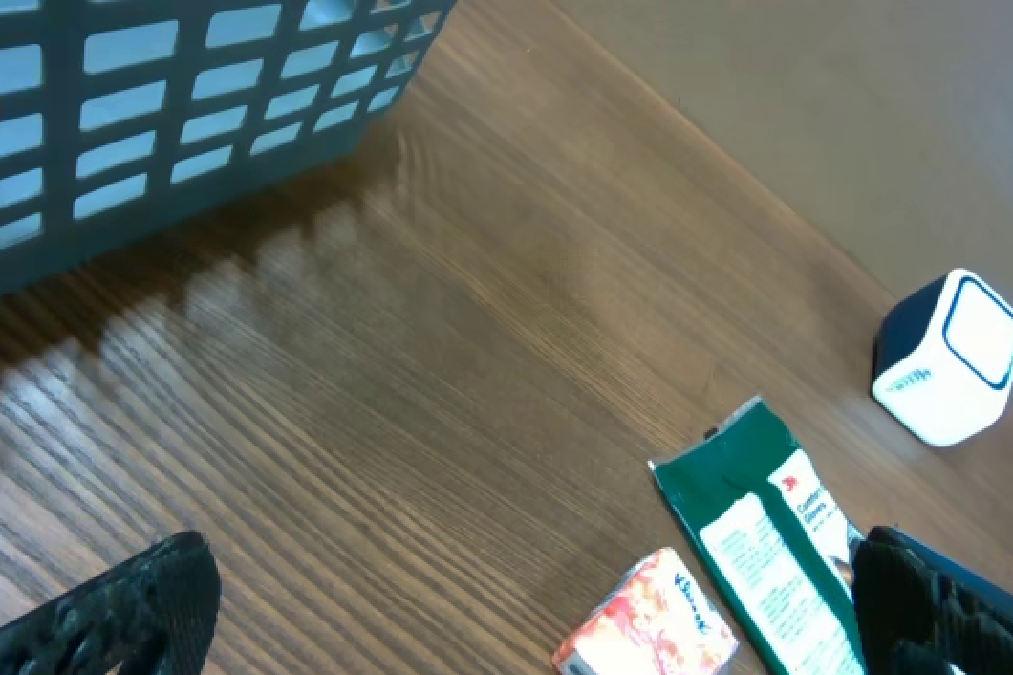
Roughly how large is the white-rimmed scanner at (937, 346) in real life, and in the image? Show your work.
True size ≈ 11.8 cm
Edge pixels: (897, 306), (1002, 412)
Size in pixels = √((1002 - 897)² + (412 - 306)²) = 149 px
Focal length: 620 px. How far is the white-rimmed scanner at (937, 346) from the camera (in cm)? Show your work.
Depth = focal length × true size / size in pixels = 620 × 11.8 / 149 = 49.1 cm
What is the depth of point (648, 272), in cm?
44.6
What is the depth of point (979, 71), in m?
0.500
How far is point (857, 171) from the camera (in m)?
0.583
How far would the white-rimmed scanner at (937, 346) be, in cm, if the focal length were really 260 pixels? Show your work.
Depth = focal length × true size / size in pixels = 260 × 11.8 / 149 = 20.6 cm
